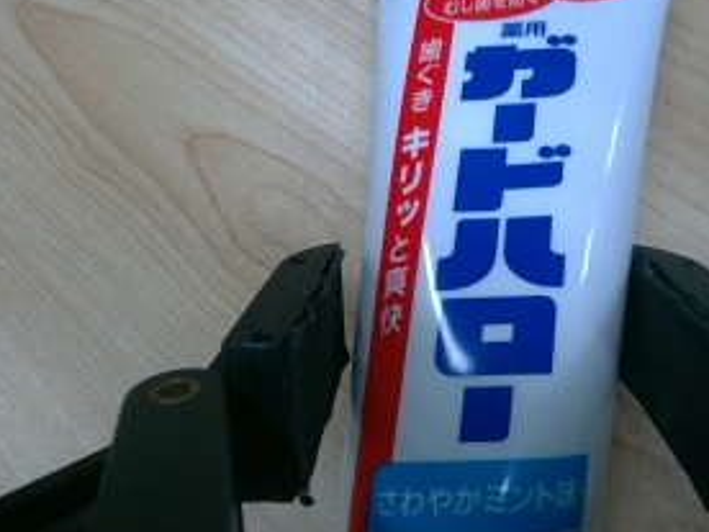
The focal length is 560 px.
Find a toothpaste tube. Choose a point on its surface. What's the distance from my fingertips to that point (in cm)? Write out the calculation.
Where the fingertips would meet: at (479, 281), depth ≈ 11.2 cm
Toothpaste tube: at (522, 42), depth ≈ 10.3 cm
Ahead = object depth − fingertip depth = 10.3 − 11.2 = -0.9 cm
Right of the fingertips ≈ 0.7 cm
Down from the fingertips ≈ -4.5 cm
Straight-line distance = √(ahead² + right² + down²) = √((-0.9)² + 0.7² + (-4.5)²) = 4.6 cm
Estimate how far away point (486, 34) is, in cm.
10.4
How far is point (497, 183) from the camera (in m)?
0.096
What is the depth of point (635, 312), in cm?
8.5
